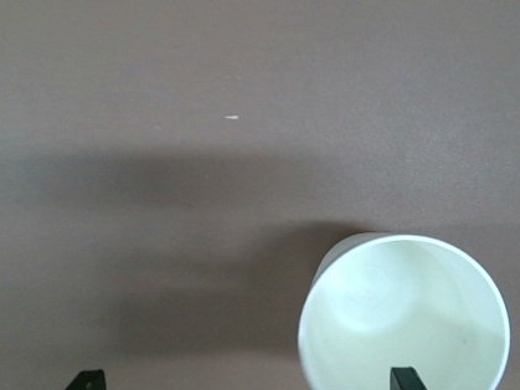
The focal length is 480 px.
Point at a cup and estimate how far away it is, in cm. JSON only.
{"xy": [394, 298], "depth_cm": 24.8}
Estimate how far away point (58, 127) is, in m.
0.252
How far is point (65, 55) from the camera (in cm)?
25.0
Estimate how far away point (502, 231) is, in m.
0.249
